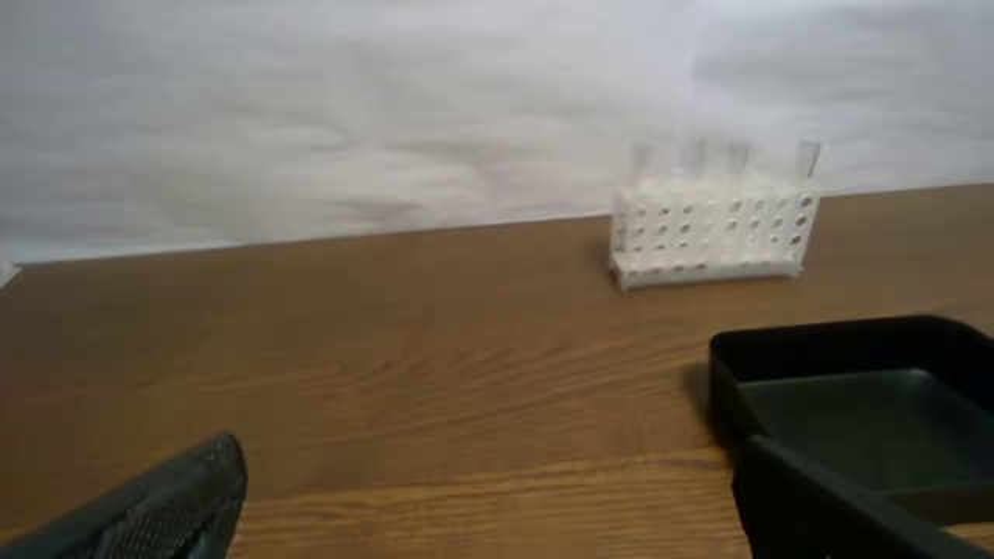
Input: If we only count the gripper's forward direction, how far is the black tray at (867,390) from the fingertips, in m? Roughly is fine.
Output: 0.22 m.
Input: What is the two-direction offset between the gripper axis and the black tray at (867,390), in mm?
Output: 253 mm right and 151 mm down.
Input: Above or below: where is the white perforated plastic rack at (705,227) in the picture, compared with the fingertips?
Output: Above.
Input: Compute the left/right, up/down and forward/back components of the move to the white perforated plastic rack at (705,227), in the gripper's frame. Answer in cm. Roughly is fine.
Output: 17 cm right, 8 cm down and 37 cm forward.
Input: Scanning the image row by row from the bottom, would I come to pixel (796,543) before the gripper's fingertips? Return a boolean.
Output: True.
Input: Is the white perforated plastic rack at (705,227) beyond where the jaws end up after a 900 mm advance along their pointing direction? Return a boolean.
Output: False
